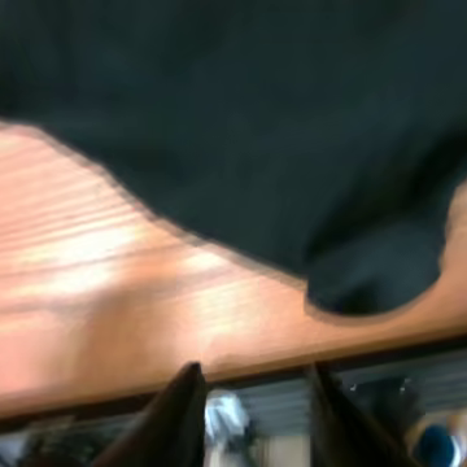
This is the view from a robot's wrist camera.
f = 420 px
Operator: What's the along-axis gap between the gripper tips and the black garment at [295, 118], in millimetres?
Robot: 142
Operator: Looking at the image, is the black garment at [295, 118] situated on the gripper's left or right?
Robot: right
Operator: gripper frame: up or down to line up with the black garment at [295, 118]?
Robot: up
